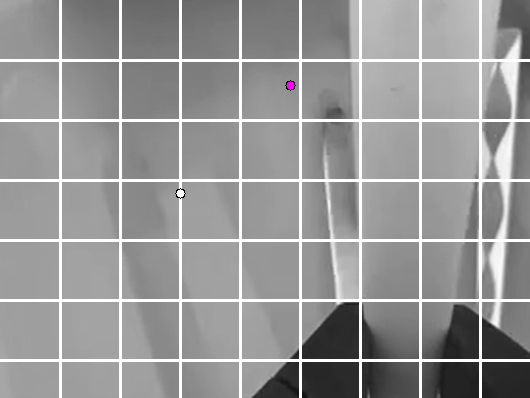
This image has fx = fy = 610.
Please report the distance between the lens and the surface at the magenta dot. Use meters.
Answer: 0.237 meters
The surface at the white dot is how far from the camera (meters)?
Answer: 0.235 meters
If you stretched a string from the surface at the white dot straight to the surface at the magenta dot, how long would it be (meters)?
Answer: 0.059 meters
